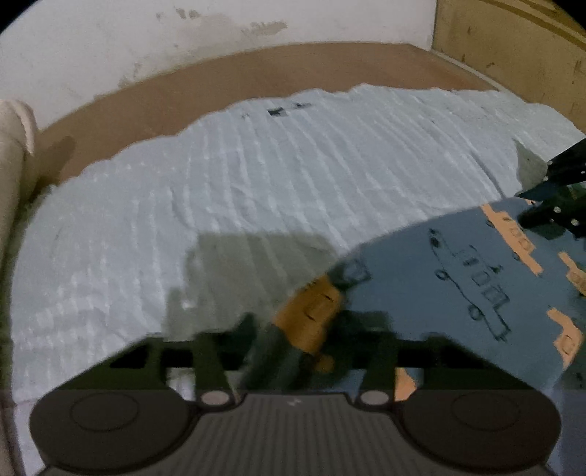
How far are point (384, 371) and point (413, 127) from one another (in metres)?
0.31

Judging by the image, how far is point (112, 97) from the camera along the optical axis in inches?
27.03

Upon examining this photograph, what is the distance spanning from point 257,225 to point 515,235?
227mm

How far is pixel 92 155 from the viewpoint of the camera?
17.32 inches

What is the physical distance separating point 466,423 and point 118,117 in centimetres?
82.0

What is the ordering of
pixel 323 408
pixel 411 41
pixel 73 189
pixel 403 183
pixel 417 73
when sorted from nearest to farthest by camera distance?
pixel 323 408
pixel 403 183
pixel 73 189
pixel 417 73
pixel 411 41

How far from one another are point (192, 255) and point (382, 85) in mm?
589

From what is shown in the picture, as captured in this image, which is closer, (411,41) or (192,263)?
(192,263)

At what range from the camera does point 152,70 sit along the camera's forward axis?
78.5 cm

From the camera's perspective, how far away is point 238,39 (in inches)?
31.58

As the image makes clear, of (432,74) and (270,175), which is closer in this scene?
(270,175)

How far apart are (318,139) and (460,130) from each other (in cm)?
19.4

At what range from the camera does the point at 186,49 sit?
76.9cm

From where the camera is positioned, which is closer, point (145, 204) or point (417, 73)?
point (145, 204)

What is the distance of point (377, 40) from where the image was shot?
0.91m

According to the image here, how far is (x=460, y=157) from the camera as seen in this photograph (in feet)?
0.83

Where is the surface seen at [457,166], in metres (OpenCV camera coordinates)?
(0.175, -0.095, 0.245)

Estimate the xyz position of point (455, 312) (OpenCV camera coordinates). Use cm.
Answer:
(10.1, 3.7, 14.8)

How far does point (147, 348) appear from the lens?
8.2 centimetres

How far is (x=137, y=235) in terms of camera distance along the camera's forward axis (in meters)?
0.21

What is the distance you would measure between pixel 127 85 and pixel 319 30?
2.623 ft

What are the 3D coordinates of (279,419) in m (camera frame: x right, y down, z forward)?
(-0.003, 0.036, 0.052)

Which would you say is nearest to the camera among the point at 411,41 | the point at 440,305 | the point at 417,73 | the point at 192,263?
the point at 440,305
